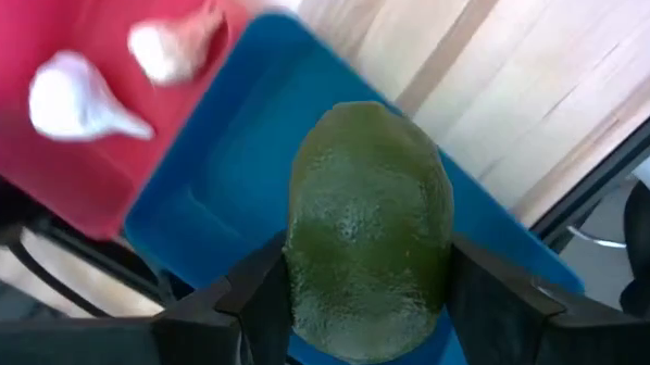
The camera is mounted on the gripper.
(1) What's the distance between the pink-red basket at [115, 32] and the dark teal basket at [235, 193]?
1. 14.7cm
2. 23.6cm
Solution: 1.
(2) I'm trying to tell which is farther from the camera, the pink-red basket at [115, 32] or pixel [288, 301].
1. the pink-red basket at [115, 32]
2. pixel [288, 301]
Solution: 1.
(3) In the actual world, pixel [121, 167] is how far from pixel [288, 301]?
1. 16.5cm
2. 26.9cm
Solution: 2.
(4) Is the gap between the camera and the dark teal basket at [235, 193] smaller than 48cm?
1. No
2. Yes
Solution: 2.
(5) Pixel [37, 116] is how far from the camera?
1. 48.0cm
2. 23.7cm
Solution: 2.
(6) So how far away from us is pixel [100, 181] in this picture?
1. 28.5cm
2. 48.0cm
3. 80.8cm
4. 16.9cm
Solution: 1.
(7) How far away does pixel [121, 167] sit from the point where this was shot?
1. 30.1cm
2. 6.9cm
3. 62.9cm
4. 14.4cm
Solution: 1.
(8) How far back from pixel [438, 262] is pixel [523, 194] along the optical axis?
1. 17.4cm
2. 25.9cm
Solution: 1.
